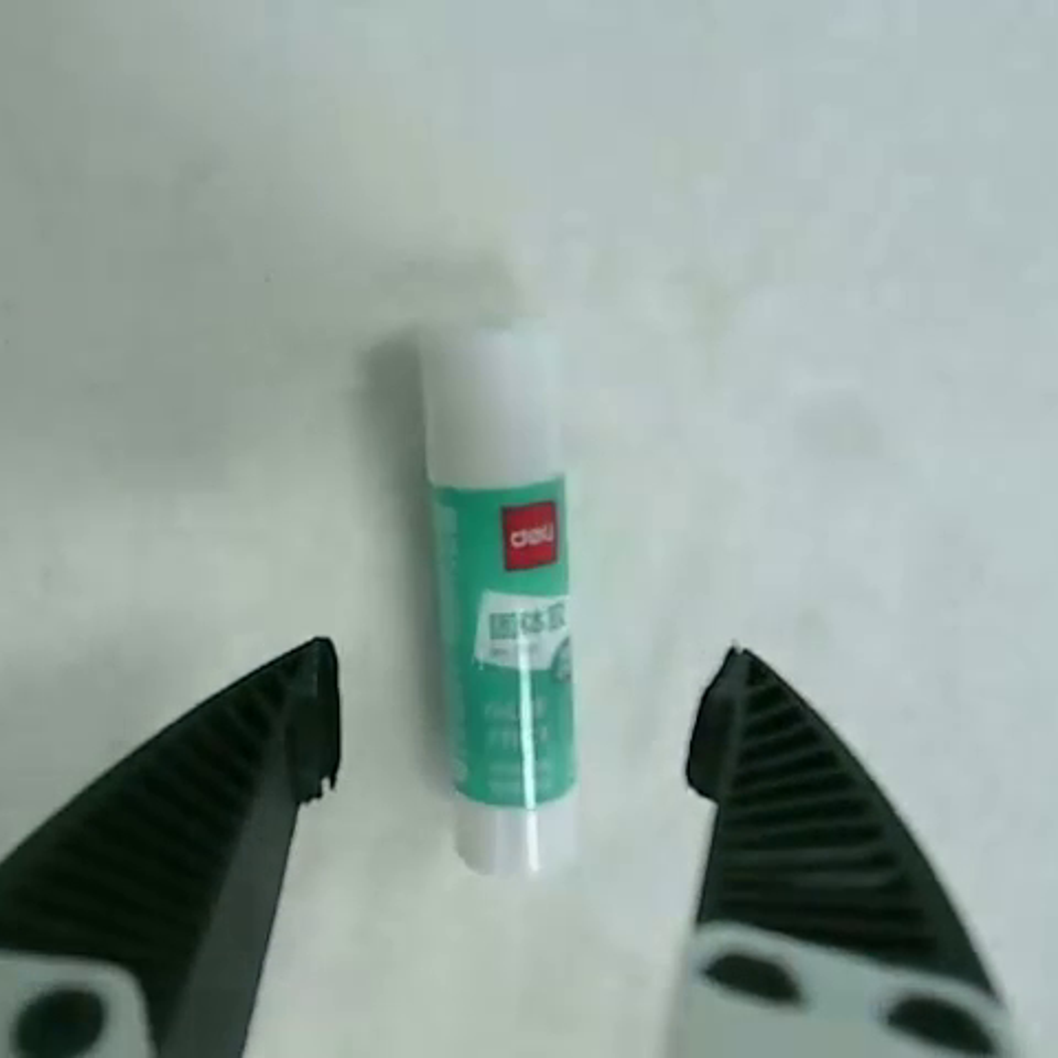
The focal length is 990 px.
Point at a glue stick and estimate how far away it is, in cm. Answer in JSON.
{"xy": [490, 380], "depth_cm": 14.9}
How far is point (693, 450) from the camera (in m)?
0.162
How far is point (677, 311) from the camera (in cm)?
15.6
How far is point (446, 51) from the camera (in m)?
0.144
